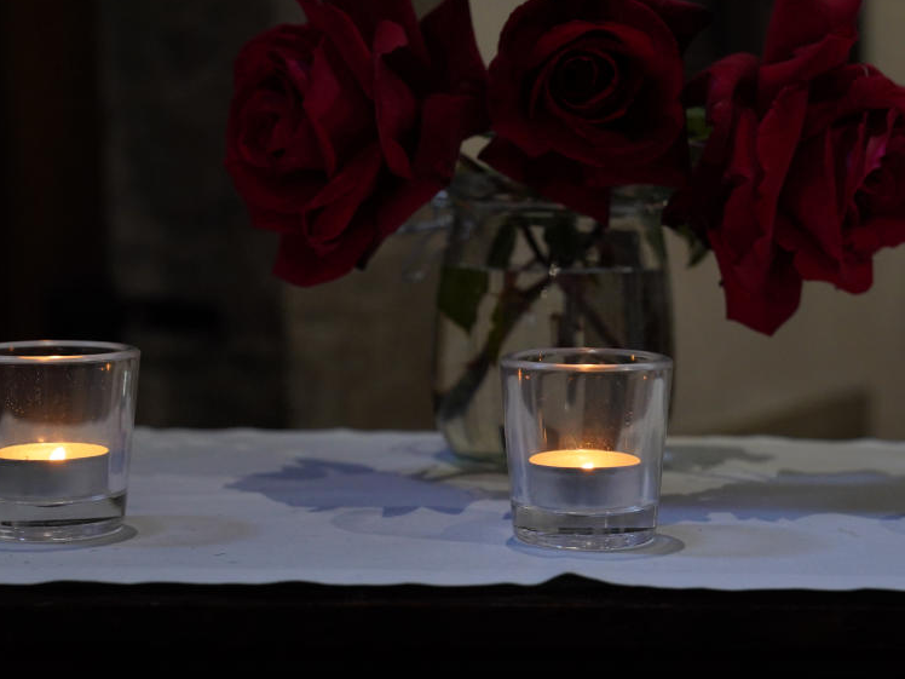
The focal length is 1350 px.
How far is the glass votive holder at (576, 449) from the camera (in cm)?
62.7
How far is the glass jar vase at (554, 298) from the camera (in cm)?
83.9
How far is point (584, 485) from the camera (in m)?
0.627
